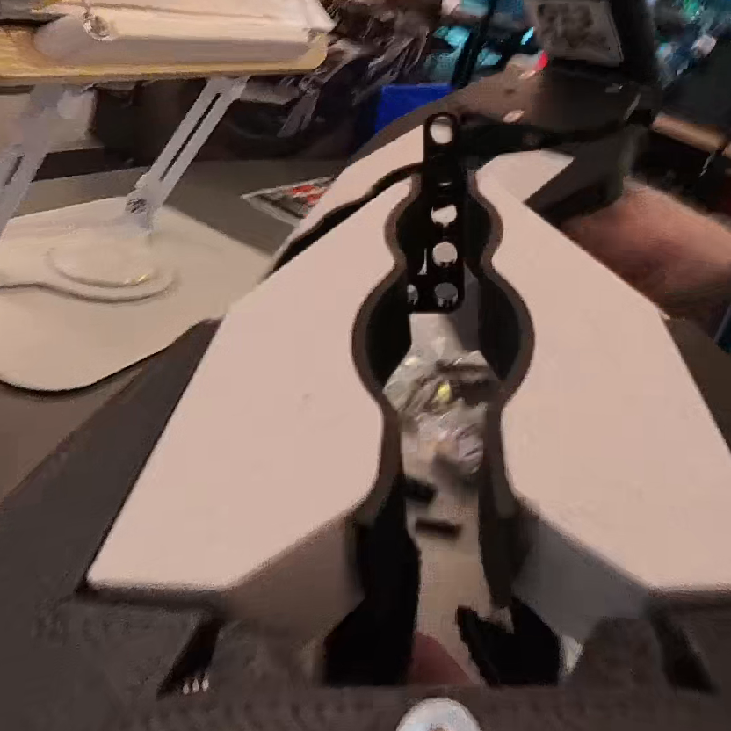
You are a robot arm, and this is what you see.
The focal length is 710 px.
Q: Measure the surface at (196, 169) to the surface at (729, 712), straight line. [metres] Tell me briefly.
A: Best guess: 0.691 meters.
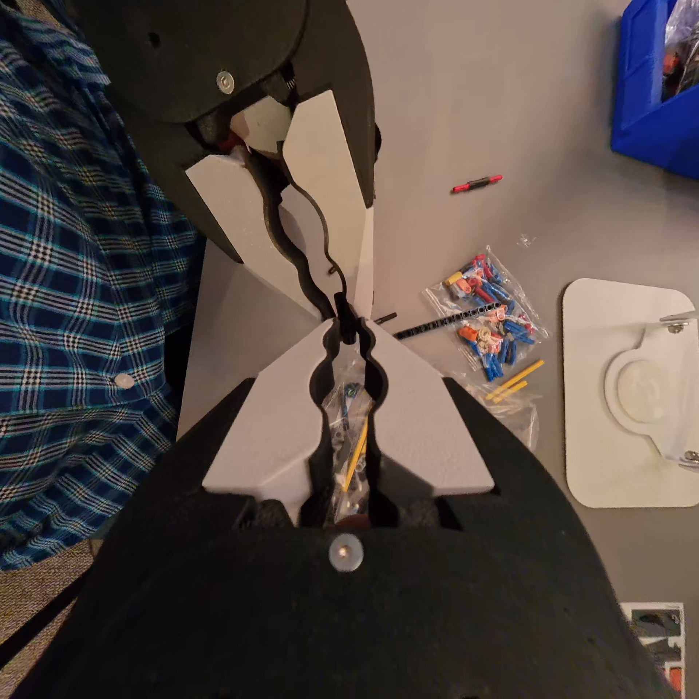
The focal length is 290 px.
Q: Measure the surface at (200, 354) to the surface at (382, 78), straight line. [metres] Tell me briefly.
A: Best guess: 0.320 meters.
